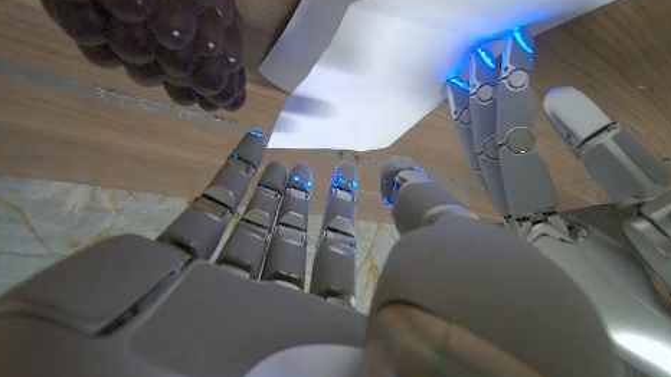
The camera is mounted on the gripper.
**I'd like to know which is nearer the camera: pixel [405, 200] or pixel [467, 197]. Reply in plain English.**
Going with pixel [405, 200].

**Pixel [340, 180]: less than 67 millimeters from camera? Write 1 for yes and 0 for no.**
0

**Please report the distance between the lens and pixel [434, 173]. Reply in plain English.**
Roughly 439 millimeters from the viewpoint.

**By what amount is pixel [164, 176] deeper than pixel [618, 53]? Reply in plain English.**
By about 168 millimeters.

**Give me the depth of pixel [38, 107]. Reply in plain English.**
247 millimeters, roughly.

**how far between pixel [38, 107] and pixel [618, 53]
Reply in plain English.**
Roughly 430 millimeters.

**Calculate the distance from pixel [467, 197] to pixel [340, 180]. Reply in plain English.**
Approximately 455 millimeters.

